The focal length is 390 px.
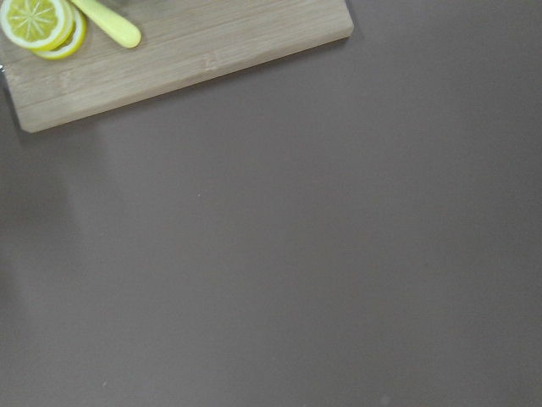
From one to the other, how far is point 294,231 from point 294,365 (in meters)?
0.127

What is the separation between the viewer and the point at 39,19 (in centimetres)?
34.2

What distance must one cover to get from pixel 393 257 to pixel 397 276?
19mm

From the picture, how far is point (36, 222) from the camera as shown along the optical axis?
37.0 centimetres

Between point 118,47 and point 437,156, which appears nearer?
point 118,47

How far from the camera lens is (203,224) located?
37.7cm

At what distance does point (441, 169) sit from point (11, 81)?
16.26 inches

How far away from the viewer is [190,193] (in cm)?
37.8

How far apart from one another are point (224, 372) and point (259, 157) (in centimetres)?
20.7

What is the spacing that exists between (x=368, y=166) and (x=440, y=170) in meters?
0.072

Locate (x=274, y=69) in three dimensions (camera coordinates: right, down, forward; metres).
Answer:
(0.003, -0.133, 0.387)

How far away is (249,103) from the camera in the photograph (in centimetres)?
38.4

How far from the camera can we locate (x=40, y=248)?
14.54 inches

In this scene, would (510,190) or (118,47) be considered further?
(510,190)

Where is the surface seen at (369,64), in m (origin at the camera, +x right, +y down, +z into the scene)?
(0.097, -0.139, 0.390)

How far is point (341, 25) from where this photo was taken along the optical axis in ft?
1.239

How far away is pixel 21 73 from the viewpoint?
358mm

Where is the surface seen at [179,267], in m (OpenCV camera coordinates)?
(-0.088, 0.058, 0.374)

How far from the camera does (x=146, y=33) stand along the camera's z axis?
0.365 metres

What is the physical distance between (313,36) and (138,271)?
0.913 ft
